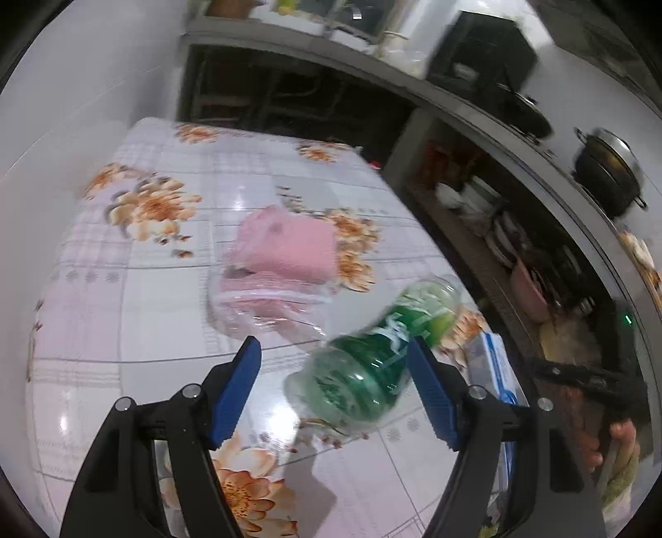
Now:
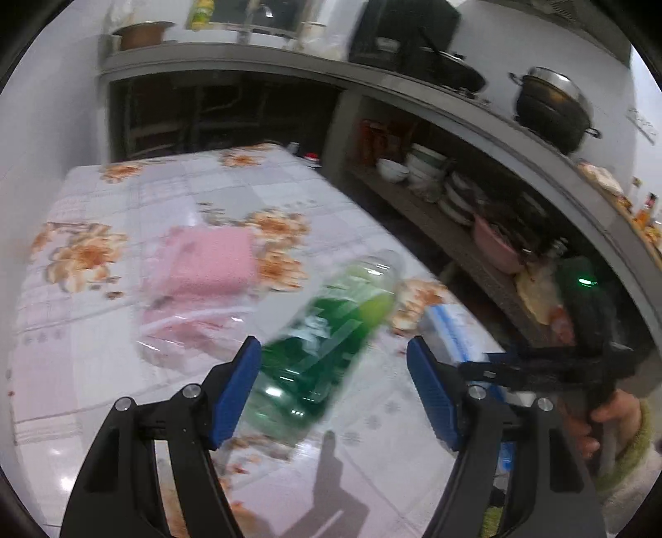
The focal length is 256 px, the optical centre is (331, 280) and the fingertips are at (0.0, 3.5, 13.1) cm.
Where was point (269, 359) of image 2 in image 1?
[364, 350]
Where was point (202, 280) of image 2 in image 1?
[286, 263]
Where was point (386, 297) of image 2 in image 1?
[449, 317]
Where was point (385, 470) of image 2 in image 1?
[414, 470]
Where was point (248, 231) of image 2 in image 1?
[332, 227]
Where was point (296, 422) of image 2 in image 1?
[365, 410]
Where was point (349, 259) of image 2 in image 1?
[411, 274]
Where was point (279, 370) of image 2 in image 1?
[372, 360]
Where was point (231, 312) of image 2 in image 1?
[312, 299]
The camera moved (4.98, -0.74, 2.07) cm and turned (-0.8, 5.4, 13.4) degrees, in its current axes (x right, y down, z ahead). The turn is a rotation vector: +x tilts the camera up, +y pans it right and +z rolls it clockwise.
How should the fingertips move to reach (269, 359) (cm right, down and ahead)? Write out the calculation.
In image 1: (364, 350)
Lens distortion: small
Corrected for the turn = (364, 350) rotated by (0.8, -5.4, -13.4) degrees = (354, 339)
Disparity in x = 354 − 269 = 85 px
Pixels from centre = 354 − 331 = 23 px
Depth = (focal length × move right − pixels from centre × move ahead) / disparity = (256 × 4.98 − 23 × 2.07) / 85 = (1274.88 − 47.61) / 85 = 1227.27 / 85 = 14.4 cm
Right of the camera ≈ -3.6 cm
Down from the camera ≈ 4.7 cm
From the fingertips = (right, down, depth) − fingertips = (-3.6, 4.7, 14.4) − (0.0, 3.5, 13.1) = (-3.6, 1.2, 1.3) cm
Would the fingertips close on that exact spot? maybe
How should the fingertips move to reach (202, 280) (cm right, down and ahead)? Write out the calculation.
In image 1: (286, 263)
Lens distortion: too large to triangulate
Depth by eye ≈ 21.0 cm
Right of the camera ≈ -11.6 cm
Down from the camera ≈ 0.0 cm
From the fingertips = (right, down, depth) − fingertips = (-11.6, 0.0, 21.0) − (0.0, 3.5, 13.1) = (-11.6, -3.5, 7.9) cm
Would the fingertips close on that exact spot? no
